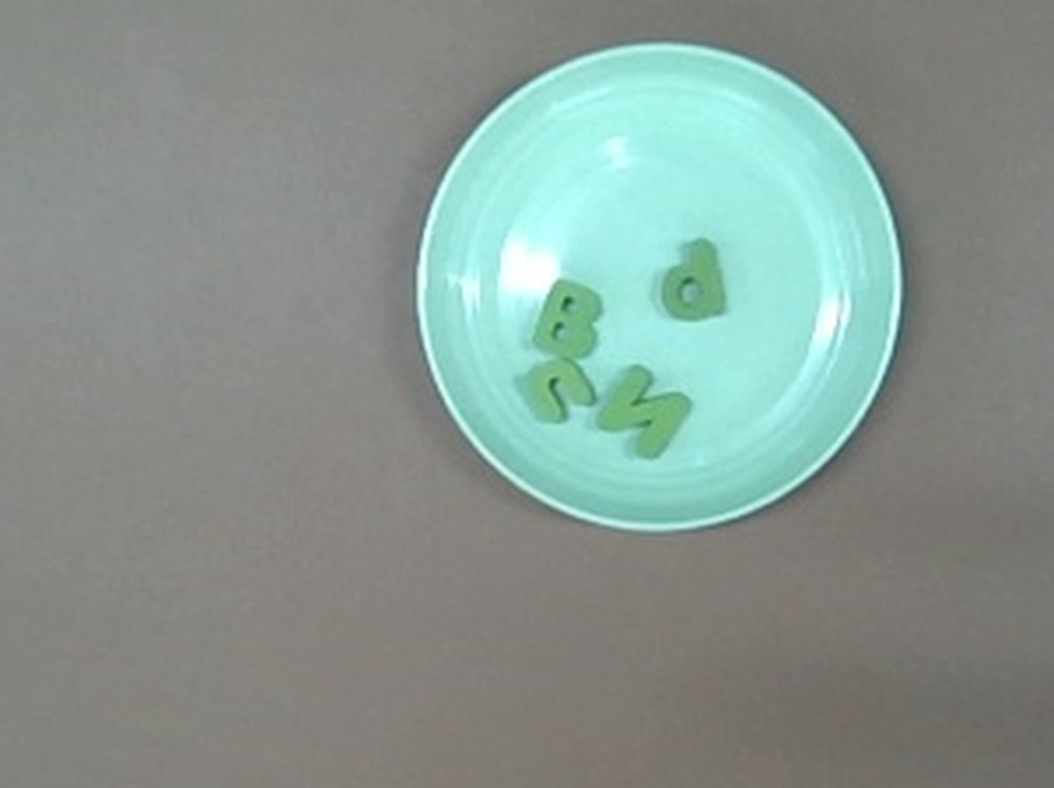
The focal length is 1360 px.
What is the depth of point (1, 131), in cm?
58.8
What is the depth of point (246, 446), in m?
0.602
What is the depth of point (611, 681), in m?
0.609
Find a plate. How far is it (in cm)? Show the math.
Location: (817, 176)
Edges: (418, 287), (901, 287)
Span in pixels = 901 - 418 = 483 px
Real span ≈ 20.0 cm
Depth = focal length × real span / span in pixels = 1360 × 20.0 / 483 = 56.3 cm
